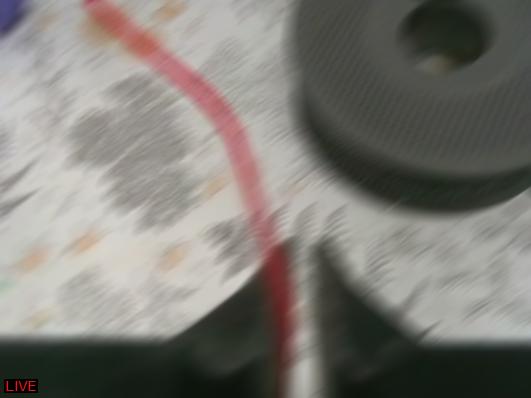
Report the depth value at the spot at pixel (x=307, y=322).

0.323 metres

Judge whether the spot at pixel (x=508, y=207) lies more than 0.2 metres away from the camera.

yes

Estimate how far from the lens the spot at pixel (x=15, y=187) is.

0.386 metres

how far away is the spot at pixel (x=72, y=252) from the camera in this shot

0.360 metres

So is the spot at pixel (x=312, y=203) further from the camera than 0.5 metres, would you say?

no

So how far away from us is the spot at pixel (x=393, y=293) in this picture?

0.323 metres

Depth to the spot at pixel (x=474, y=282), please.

0.319 metres

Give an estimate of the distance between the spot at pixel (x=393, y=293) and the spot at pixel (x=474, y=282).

0.052 metres

